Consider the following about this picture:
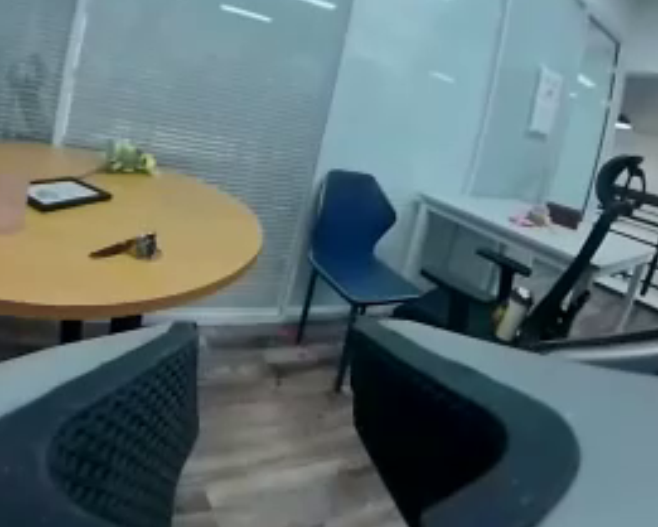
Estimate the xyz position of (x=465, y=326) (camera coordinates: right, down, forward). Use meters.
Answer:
(0.428, 0.210, 1.248)

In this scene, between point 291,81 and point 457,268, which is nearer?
point 291,81

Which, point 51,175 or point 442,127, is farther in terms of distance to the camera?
point 442,127

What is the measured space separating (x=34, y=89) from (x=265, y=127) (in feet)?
3.04

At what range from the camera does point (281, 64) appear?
4.562ft

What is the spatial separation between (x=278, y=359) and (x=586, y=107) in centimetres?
312.7

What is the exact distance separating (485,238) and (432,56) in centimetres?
130.6

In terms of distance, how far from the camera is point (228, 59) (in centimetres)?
127.3

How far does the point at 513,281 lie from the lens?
1627 mm

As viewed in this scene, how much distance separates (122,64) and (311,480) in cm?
153.0

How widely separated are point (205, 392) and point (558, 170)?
2.96 meters

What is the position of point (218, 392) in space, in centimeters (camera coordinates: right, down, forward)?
(-39.5, 49.3, 142.6)

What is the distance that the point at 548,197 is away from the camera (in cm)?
290.5

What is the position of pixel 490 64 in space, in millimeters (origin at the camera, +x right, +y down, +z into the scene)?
(1002, -1108, 1994)

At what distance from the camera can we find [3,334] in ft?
3.86

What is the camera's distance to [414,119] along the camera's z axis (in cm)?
186.2

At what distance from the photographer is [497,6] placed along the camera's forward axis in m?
1.85

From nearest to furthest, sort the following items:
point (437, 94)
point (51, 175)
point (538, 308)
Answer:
point (51, 175), point (538, 308), point (437, 94)

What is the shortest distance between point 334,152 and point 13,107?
1350 millimetres

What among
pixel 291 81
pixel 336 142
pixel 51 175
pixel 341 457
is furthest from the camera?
pixel 336 142

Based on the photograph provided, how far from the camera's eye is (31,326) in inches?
50.19

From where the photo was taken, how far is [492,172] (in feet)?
7.79

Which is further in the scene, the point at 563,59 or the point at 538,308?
the point at 563,59
